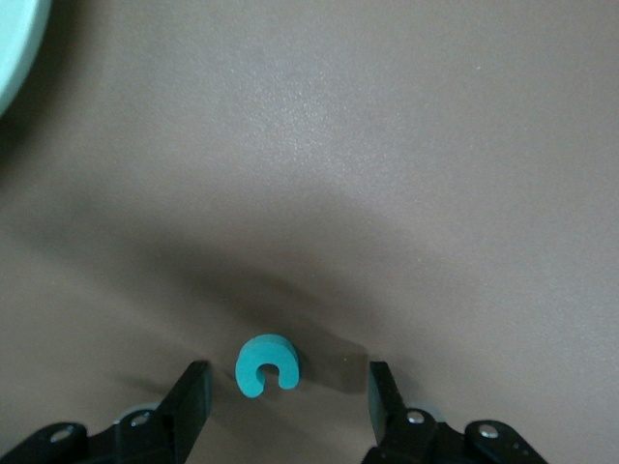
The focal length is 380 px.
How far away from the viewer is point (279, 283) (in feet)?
0.49

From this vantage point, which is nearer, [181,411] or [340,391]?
[181,411]

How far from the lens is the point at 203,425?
149mm

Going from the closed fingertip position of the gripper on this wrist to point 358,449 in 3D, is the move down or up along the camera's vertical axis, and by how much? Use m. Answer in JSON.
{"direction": "down", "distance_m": 0.031}

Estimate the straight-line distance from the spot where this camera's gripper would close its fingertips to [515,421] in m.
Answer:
0.10

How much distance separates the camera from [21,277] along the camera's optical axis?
14.2 centimetres

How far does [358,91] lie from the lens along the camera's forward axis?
141 millimetres

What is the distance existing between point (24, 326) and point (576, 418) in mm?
236

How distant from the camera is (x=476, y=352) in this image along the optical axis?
15.9 centimetres

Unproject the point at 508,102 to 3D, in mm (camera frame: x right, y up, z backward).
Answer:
(77, 52, -146)

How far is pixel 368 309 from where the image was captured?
0.503ft

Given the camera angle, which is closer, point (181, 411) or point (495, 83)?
point (181, 411)

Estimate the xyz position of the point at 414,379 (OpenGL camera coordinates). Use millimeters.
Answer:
(43, -61, -159)

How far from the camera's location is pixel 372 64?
0.460 feet

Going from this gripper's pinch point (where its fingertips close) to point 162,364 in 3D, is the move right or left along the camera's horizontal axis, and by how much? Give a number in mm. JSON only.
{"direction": "left", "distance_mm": 50}

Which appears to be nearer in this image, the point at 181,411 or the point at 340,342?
the point at 181,411

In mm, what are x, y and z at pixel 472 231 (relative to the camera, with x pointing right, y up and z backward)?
(65, 2, -152)

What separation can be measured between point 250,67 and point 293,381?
123 millimetres

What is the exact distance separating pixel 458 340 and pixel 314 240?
0.07 meters

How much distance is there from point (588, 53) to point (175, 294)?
18.7 cm

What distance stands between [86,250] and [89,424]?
0.238ft

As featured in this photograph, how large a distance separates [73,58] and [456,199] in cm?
15.1

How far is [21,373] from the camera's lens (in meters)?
0.15

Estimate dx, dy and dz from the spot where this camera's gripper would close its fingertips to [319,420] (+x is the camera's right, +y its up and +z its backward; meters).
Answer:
(0.013, -0.016, 0.006)

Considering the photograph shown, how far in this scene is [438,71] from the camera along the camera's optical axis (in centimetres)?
14.2
